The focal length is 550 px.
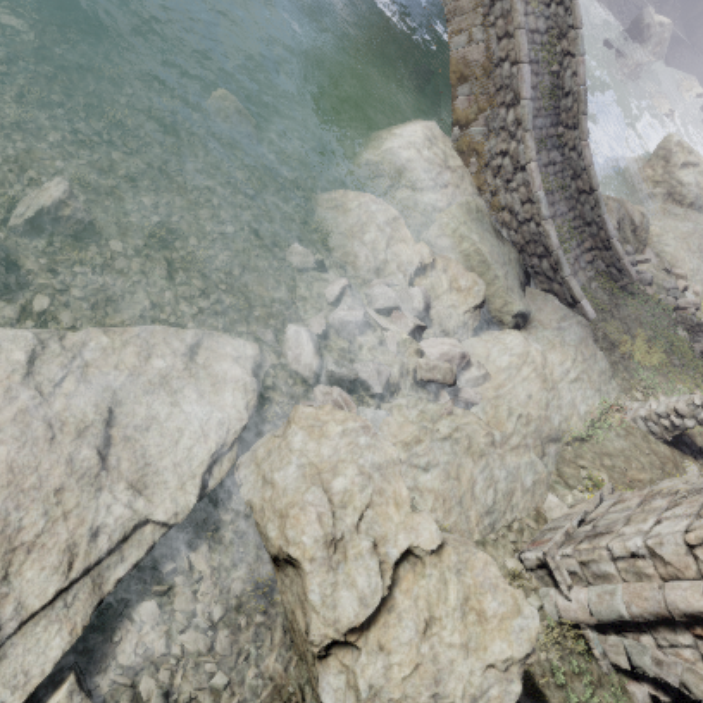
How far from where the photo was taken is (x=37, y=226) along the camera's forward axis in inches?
298

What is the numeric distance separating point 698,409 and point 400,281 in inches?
260

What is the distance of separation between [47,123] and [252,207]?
364 centimetres

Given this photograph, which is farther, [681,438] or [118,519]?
[681,438]

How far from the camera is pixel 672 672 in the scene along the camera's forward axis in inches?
289

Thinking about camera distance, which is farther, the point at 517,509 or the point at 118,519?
the point at 517,509

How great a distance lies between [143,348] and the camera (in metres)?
7.18

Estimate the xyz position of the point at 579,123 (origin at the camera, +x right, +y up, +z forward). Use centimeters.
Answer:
(636, 641, 1573)

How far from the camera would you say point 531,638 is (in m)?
5.39

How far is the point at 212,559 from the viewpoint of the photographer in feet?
21.2

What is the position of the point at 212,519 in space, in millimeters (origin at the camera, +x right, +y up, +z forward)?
(-1722, -2064, 6725)

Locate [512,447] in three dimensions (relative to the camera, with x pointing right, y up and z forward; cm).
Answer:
(285, -171, 1004)

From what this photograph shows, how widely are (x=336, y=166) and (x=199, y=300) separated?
5895 millimetres

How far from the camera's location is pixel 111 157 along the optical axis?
29.9ft

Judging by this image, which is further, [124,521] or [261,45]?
[261,45]

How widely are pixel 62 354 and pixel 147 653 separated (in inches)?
137

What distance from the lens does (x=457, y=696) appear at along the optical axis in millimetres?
5127

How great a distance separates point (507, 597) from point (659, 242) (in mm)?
18591

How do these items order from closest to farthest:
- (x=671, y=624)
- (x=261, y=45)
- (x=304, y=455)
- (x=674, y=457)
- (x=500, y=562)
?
(x=304, y=455)
(x=671, y=624)
(x=500, y=562)
(x=674, y=457)
(x=261, y=45)

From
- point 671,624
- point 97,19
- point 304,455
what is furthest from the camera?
point 97,19

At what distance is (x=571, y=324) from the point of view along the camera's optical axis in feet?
42.9

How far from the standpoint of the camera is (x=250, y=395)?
7610 mm

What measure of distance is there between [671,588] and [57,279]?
29.1ft
